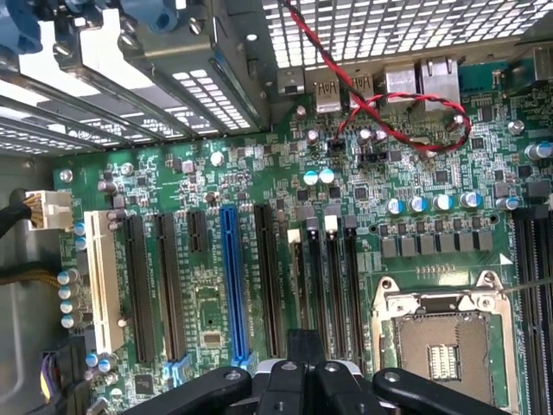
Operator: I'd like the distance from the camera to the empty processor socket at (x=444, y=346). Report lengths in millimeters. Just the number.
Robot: 193
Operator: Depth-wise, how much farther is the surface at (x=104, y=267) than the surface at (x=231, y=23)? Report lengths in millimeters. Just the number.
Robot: 87
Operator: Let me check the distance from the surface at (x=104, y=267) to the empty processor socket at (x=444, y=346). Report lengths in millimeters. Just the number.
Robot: 204
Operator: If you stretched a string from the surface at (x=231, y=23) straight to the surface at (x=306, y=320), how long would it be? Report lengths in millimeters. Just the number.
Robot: 158
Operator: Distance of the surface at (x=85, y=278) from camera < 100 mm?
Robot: No.
